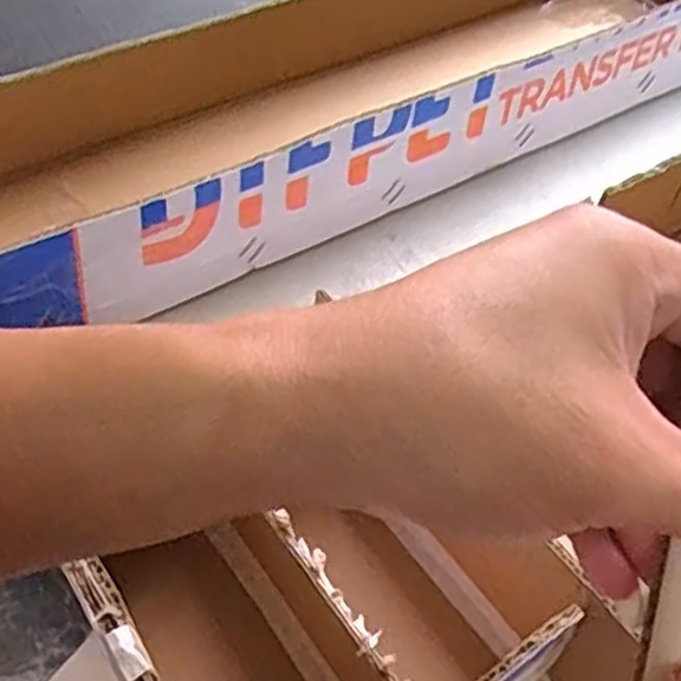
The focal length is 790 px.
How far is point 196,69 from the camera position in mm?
531

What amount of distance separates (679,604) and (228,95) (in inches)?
18.30

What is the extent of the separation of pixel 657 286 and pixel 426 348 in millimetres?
60

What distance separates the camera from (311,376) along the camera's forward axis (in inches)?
6.35

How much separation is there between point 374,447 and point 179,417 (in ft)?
0.143

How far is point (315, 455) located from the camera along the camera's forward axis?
0.534ft

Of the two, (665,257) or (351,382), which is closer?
(351,382)

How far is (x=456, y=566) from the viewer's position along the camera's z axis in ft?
1.164

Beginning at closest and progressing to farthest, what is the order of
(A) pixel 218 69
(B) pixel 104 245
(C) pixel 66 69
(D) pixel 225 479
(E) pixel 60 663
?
(D) pixel 225 479 < (B) pixel 104 245 < (C) pixel 66 69 < (A) pixel 218 69 < (E) pixel 60 663

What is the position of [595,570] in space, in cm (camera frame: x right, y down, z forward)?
(6.6, 5.9, 20.5)

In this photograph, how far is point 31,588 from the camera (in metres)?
1.133

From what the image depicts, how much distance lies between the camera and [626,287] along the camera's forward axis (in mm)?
174

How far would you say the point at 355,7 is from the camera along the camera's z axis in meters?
0.571

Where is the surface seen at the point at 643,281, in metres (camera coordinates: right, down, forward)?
(0.068, -0.013, 0.177)

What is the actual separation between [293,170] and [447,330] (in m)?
0.293

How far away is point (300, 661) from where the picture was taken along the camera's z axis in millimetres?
323

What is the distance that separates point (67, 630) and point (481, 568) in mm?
927

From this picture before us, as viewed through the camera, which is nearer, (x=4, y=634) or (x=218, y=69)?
(x=218, y=69)

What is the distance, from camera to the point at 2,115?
479 millimetres

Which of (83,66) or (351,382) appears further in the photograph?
(83,66)

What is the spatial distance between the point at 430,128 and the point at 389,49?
18.0cm

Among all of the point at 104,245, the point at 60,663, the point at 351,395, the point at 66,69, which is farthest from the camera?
the point at 60,663

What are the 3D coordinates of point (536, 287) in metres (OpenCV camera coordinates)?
(0.041, -0.011, 0.167)
